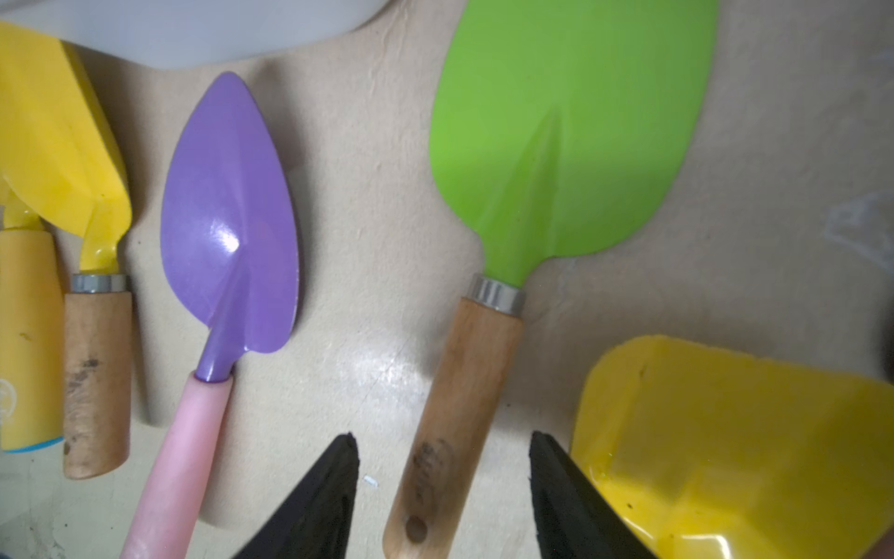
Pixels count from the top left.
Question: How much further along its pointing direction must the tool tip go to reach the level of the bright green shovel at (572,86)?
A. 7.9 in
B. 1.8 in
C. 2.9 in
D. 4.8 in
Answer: B.

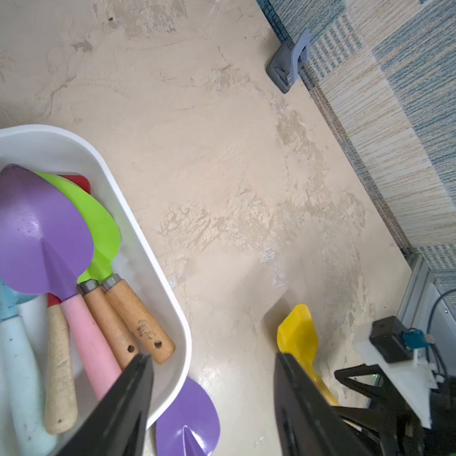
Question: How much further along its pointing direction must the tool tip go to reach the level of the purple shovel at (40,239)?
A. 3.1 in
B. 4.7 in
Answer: B.

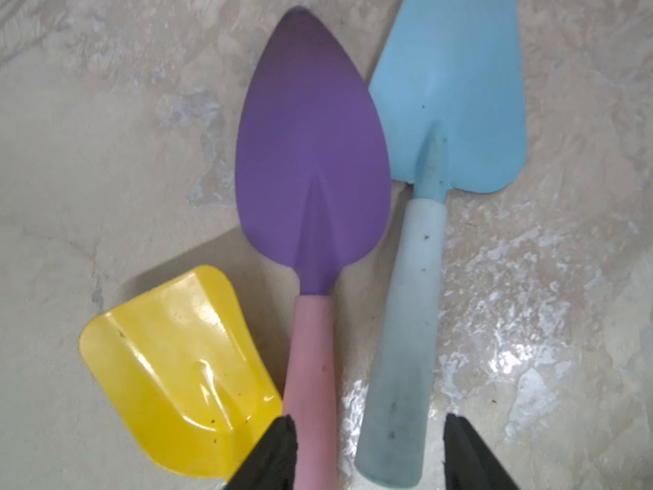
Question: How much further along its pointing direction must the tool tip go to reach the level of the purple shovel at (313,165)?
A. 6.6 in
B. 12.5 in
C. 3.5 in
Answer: C.

